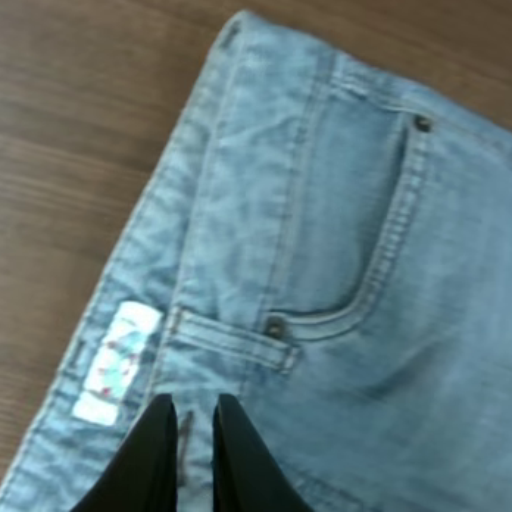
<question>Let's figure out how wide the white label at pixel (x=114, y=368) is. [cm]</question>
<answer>I'd put it at 1.8 cm.</answer>
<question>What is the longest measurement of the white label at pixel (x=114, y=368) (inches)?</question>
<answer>close to 2.1 in</answer>
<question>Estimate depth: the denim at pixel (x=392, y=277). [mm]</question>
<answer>221 mm or so.</answer>
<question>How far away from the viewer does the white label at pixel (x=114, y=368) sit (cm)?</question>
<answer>Maybe 19.3 cm.</answer>
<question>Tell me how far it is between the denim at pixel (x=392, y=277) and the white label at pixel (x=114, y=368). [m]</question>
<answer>Roughly 0.132 m in a straight line.</answer>
